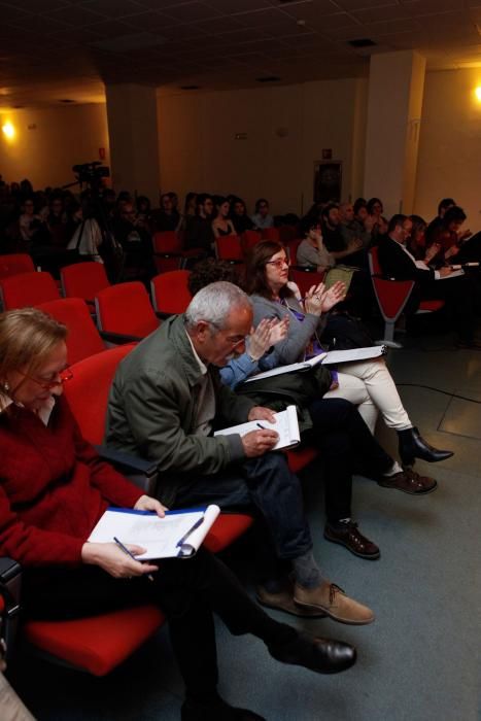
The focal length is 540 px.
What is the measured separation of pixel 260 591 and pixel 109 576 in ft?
2.56

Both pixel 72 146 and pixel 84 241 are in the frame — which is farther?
pixel 72 146

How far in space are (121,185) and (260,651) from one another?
8.69 m

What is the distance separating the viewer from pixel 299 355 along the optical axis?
2.45 m

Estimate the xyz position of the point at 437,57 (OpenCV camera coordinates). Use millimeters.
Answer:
(2615, -4032, 7125)

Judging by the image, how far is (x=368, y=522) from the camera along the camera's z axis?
2342mm

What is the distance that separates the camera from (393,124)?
7.04m

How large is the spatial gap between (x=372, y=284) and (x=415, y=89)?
3724 millimetres

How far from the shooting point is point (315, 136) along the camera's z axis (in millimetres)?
9219

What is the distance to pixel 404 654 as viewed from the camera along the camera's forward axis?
169 cm

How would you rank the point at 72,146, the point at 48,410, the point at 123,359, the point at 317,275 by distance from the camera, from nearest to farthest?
the point at 48,410 < the point at 123,359 < the point at 317,275 < the point at 72,146

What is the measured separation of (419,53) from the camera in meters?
6.81

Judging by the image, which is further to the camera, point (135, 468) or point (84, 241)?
point (84, 241)

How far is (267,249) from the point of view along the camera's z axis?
2.57m

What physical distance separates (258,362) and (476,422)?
170 centimetres

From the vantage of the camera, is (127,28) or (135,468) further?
(127,28)

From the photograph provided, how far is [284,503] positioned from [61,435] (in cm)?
71

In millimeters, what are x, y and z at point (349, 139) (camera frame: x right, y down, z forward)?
(1808, -3658, 8875)

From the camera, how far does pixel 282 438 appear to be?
5.94 ft

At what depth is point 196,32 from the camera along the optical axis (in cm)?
580

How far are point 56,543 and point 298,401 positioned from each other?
1.13m

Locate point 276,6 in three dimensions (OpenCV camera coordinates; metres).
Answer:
(0.33, -3.28, 4.97)

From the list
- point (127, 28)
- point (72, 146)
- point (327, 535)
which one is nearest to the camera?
point (327, 535)
